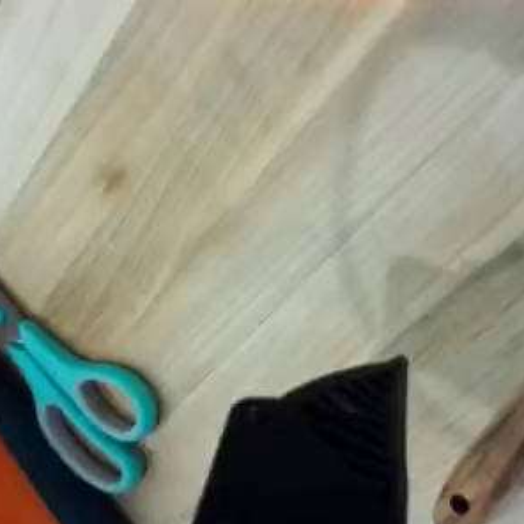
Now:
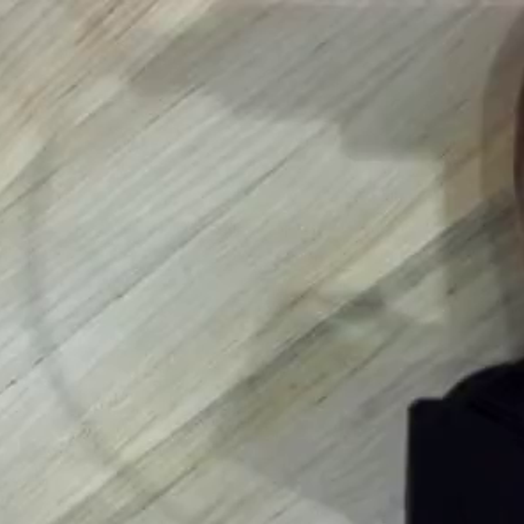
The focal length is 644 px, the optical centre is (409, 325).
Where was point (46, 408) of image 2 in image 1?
[284, 340]
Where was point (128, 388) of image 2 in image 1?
[337, 326]
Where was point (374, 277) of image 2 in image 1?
[517, 232]
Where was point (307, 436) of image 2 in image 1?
[468, 365]
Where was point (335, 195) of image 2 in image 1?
[483, 167]
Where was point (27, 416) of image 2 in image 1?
[272, 347]
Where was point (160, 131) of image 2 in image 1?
[353, 130]
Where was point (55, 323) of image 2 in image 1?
[288, 277]
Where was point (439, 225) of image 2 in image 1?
out of view
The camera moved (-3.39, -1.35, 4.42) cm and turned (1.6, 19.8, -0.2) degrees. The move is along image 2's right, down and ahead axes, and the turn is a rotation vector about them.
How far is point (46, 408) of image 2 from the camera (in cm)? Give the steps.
In image 1: (284, 340)
Lens distortion: small
Corrected for the turn = (284, 340) rotated by (-1.6, -19.8, 0.2) degrees = (25, 361)
Shift in y = 361 - 408 = -47 px
Pixels from centre = 361 - 325 = 36 px
Depth = (focal length * move down - pixels from centre * move ahead) / shift = (644 * (-1.35) - 36 * 4.42) / (-47) = (-869.4 - 159.12) / (-47) = -1028.52 / (-47) = 21.9 cm
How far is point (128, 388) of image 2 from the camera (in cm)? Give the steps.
In image 1: (337, 326)
Lens distortion: small
Corrected for the turn = (337, 326) rotated by (-1.6, -19.8, 0.2) degrees = (92, 345)
Shift in y = 345 - 388 = -43 px
Pixels from centre = 345 - 325 = 20 px
Depth = (focal length * move down - pixels from centre * move ahead) / shift = (644 * (-1.35) - 20 * 4.42) / (-43) = (-869.4 - 88.4) / (-43) = -957.8 / (-43) = 22.3 cm
